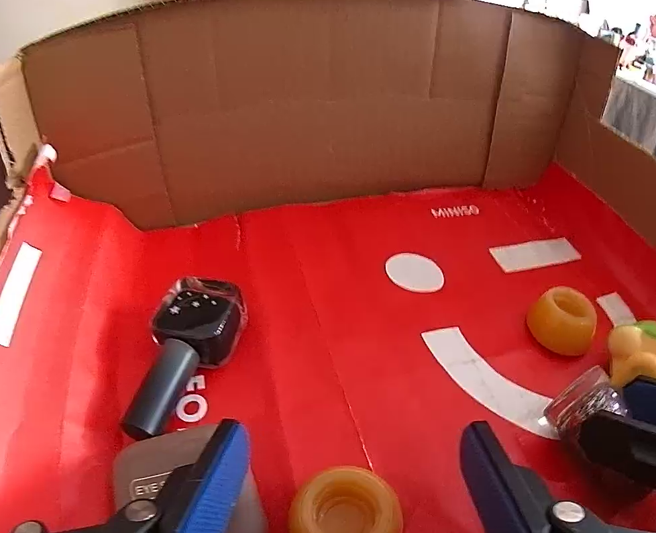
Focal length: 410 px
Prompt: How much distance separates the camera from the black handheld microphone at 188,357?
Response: Around 6.1 inches.

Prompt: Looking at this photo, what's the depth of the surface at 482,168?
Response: Around 10.9 inches.

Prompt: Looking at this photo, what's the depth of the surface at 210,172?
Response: Around 9.3 inches.

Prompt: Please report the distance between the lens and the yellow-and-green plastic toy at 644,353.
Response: Around 5.3 inches.

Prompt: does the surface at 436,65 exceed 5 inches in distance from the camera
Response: Yes.

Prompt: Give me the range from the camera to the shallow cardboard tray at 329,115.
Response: Around 9.1 inches.

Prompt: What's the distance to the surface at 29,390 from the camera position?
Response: Around 5.0 inches.

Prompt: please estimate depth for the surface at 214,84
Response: Around 8.0 inches.

